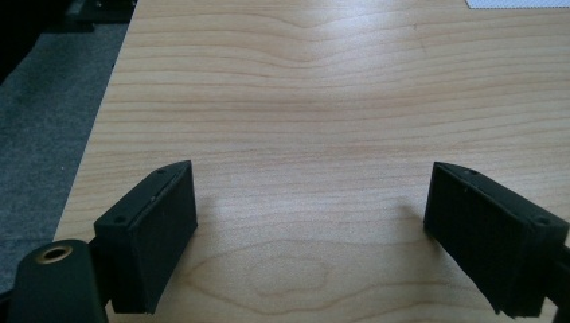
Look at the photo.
- Which one's nearer, the spot at pixel (358,264) or the spot at pixel (215,81)?
- The spot at pixel (358,264) is the nearer one.
- Is the camera closer to the spot at pixel (231,284) than to the spot at pixel (136,198)?
- no
- Give the depth of the spot at pixel (472,205) relative to the camera. In inches, please.
- That's 3 inches.
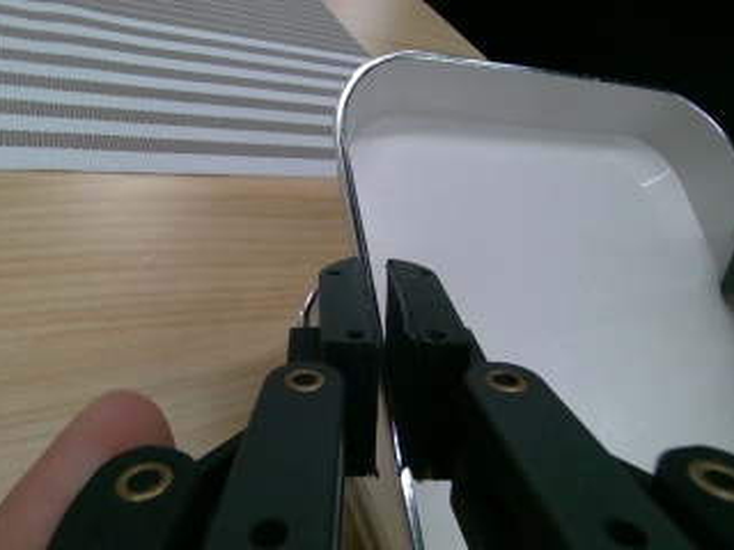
- Is the camera closer to the spot at pixel (377,127) than to the spot at pixel (675,136)?
- yes
- Give the depth of the spot at pixel (239,418) relative to the camera. In inches, please.
- That's 6 inches.
